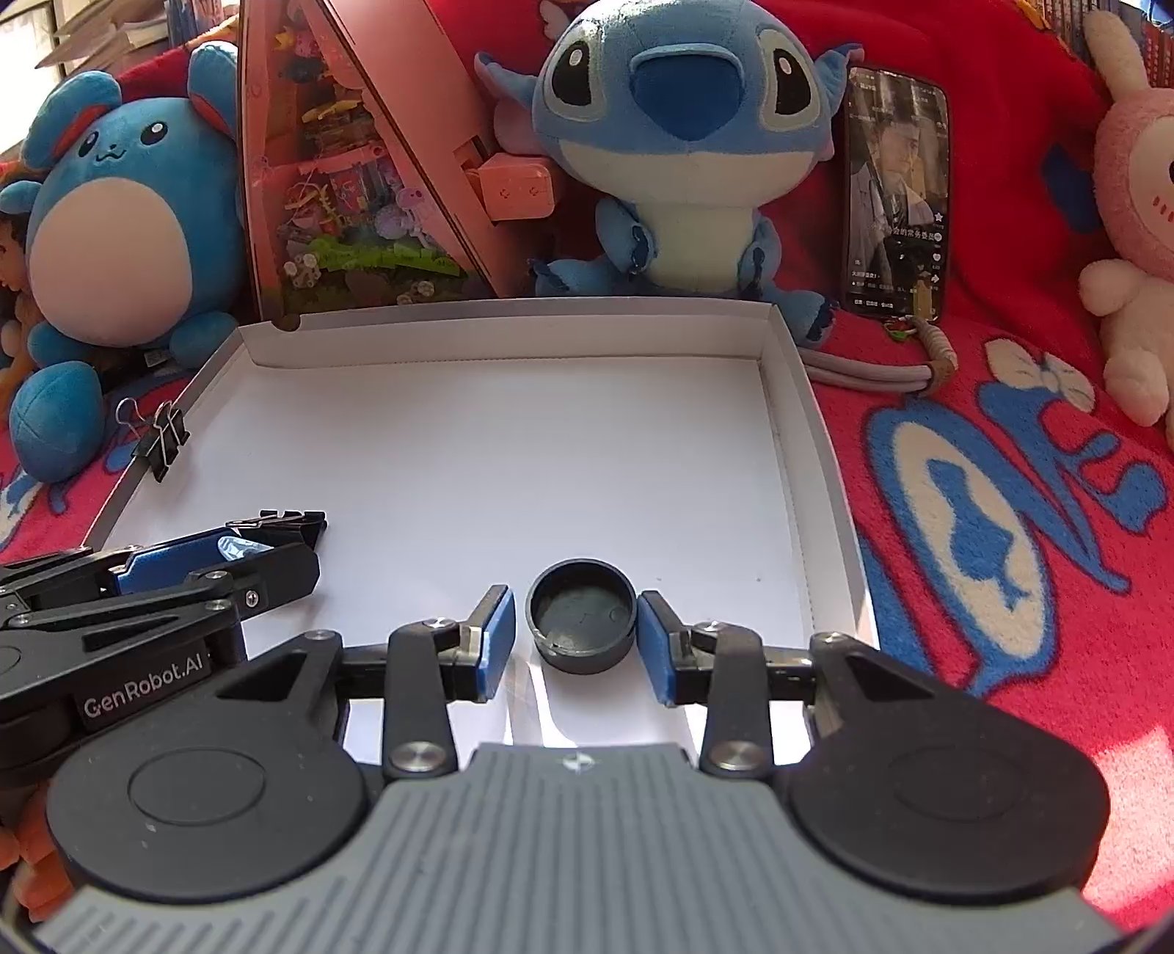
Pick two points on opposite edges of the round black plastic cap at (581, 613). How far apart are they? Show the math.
Actual size ≈ 3.7 cm
Edge pixels: (581, 559), (581, 674)
Apparent size = 674 − 559 = 115 px
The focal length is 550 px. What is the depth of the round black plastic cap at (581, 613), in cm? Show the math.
Depth = focal length × actual size ÷ apparent size = 550 × 3.7 ÷ 115 = 17.7 cm
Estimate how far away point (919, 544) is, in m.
0.184
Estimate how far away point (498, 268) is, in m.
0.280
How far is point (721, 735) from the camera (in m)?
0.062
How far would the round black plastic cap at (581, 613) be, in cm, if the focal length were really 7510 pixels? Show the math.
Depth = focal length × actual size ÷ apparent size = 7510 × 3.7 ÷ 115 = 241.6 cm
